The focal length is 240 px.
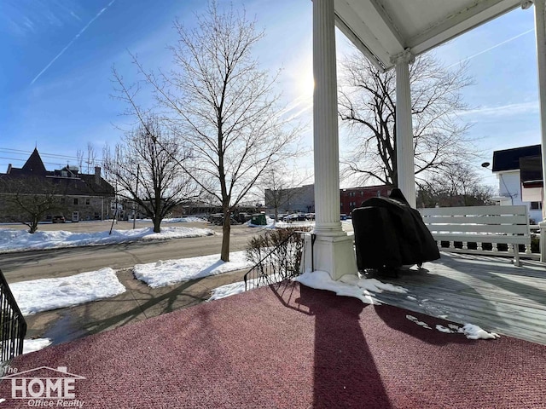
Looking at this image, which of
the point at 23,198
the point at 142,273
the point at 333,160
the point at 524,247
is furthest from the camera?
the point at 23,198

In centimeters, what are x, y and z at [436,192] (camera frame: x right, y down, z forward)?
(896, -68, 1316)

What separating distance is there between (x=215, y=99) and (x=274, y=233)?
5.37m

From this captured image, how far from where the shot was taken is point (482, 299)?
2.93 meters

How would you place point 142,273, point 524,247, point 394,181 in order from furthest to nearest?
point 394,181, point 142,273, point 524,247

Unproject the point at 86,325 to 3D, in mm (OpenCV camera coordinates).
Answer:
(-3409, 2223, 4391)

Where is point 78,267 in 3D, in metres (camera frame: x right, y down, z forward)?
(-7.08, 2.31, 8.72)

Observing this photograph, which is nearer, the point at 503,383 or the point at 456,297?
the point at 503,383

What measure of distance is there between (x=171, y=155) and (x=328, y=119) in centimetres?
656

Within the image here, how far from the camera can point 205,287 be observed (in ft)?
21.9

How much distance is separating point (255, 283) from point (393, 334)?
4555mm

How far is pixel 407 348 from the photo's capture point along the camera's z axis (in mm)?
1975

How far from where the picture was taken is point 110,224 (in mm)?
28766

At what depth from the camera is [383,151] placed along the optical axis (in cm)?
1200

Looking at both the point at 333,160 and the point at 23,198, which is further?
the point at 23,198

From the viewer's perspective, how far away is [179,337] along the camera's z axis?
231 cm

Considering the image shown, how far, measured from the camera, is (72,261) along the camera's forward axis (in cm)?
994

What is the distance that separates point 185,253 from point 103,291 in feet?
18.7

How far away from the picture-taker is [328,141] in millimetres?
3945

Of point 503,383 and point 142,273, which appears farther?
point 142,273

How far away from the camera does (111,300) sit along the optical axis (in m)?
5.64

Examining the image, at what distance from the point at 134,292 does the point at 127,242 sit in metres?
11.0

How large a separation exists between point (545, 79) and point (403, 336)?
569 centimetres
